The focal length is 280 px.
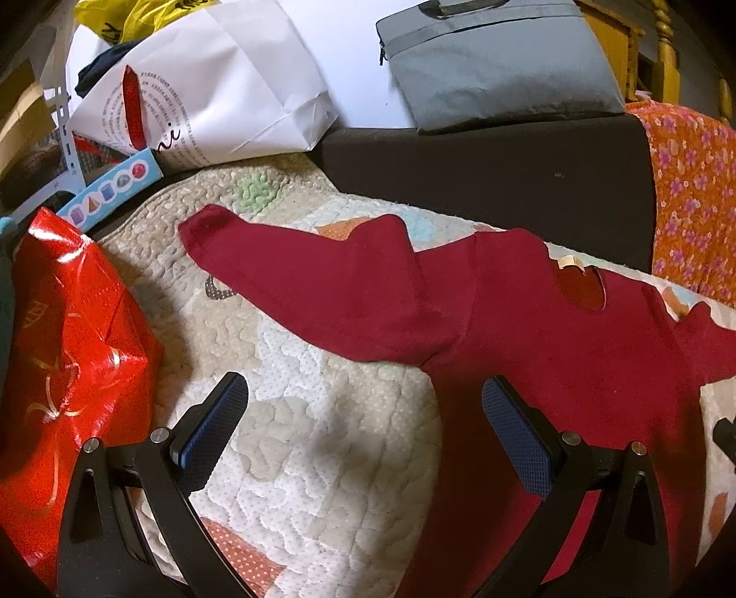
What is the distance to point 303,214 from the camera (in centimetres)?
38.5

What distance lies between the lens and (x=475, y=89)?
0.977 ft

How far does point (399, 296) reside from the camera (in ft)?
0.718

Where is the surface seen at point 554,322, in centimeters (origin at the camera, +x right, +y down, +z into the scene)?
(19.2, 2.1, 24.0)

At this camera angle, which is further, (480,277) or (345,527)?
(480,277)

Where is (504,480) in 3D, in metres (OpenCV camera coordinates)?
(0.097, 0.124, 0.151)

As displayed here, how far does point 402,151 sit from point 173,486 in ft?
1.506

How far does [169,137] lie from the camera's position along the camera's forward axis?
0.292 meters

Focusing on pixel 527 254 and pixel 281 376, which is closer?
pixel 281 376

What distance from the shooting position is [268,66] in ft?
0.991

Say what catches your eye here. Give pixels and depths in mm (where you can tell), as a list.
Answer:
- grey bag (497, 65)
- white paper bag (207, 92): 277 mm
- shiny red bag (69, 359)
- blue toy box (111, 191)
- dark cushion (483, 180): 371 mm

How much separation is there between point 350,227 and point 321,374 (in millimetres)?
204

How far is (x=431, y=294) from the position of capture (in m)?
0.263

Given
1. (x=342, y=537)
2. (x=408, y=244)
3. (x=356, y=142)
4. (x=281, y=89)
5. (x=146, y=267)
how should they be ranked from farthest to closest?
(x=356, y=142), (x=281, y=89), (x=146, y=267), (x=408, y=244), (x=342, y=537)

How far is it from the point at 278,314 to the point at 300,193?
0.863 feet

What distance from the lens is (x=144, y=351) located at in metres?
0.168

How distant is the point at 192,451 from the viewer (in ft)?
0.204

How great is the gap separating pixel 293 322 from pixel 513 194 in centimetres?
35.9
